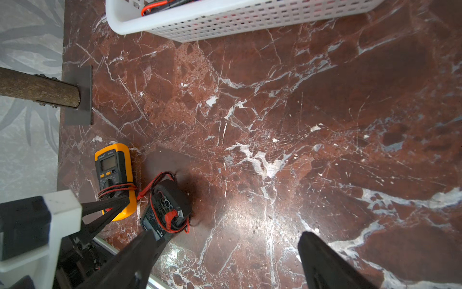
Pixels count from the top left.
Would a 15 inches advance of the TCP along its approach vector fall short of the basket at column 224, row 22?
No
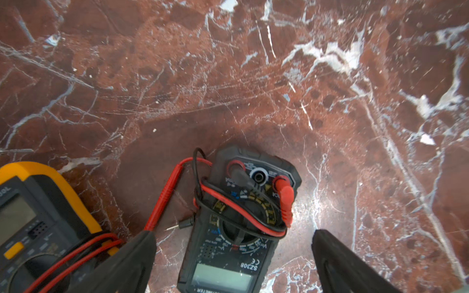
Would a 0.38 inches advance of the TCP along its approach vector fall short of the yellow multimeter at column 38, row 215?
Yes
